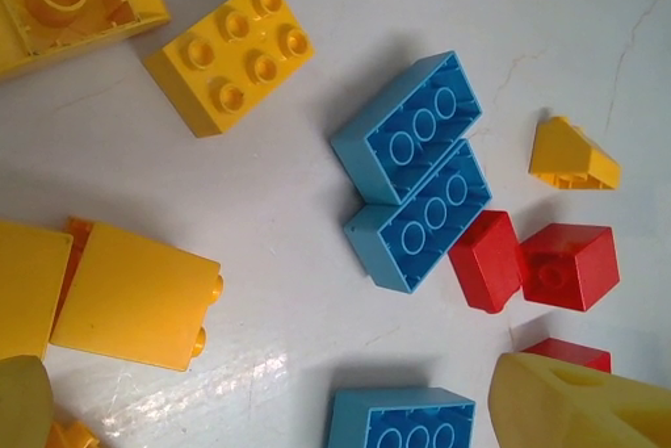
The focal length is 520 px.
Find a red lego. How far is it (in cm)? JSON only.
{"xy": [573, 268], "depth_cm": 25.2}
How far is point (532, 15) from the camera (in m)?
0.283
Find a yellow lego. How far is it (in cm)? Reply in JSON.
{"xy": [223, 66], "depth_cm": 16.1}
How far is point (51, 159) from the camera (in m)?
0.153
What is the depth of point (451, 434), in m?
0.215
